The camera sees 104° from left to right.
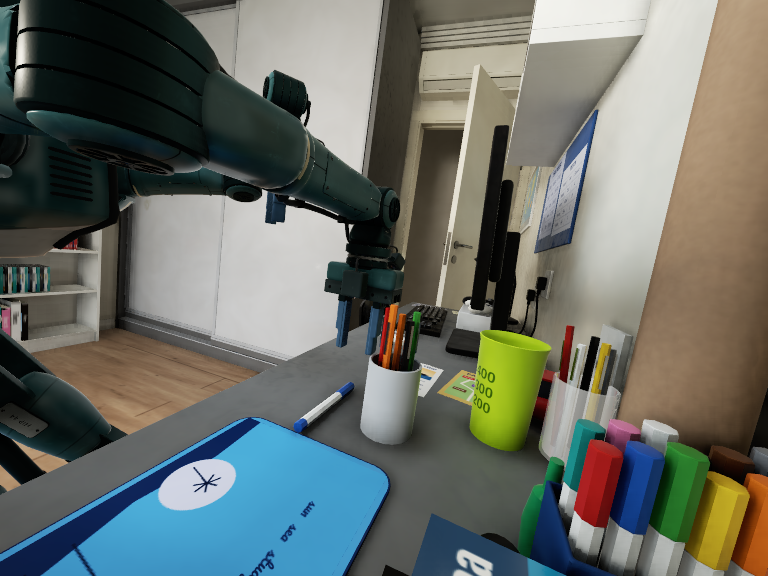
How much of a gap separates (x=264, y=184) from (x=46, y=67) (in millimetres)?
124

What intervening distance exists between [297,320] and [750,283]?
82.96 inches

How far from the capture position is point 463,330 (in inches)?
37.50

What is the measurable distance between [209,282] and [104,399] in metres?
1.014

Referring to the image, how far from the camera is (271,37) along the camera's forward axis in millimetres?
2021

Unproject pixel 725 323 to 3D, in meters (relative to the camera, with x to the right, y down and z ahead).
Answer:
(0.203, 0.021, 0.178)

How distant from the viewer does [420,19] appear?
2.244 m

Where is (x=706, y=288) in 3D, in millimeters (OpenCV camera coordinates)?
(198, 0, 184)

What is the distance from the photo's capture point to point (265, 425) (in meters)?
0.355

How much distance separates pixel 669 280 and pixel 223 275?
2529 millimetres

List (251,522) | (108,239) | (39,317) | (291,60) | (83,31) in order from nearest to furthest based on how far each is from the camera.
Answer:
(83,31)
(251,522)
(291,60)
(39,317)
(108,239)

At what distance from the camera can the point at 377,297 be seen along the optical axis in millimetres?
429

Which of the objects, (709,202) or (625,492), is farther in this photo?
(709,202)

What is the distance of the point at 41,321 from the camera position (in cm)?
224.0

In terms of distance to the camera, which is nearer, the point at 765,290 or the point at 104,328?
the point at 765,290

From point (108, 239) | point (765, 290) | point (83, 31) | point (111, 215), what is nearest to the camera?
point (83, 31)

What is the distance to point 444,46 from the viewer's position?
2.307 m

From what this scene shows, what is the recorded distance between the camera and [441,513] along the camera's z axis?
0.270m

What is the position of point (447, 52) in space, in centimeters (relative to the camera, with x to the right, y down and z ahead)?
(45.8, -170.0, 215.7)

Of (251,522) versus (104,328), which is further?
(104,328)

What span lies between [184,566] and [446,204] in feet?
11.639

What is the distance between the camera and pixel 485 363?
0.387 m

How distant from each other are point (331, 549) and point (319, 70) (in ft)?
7.750
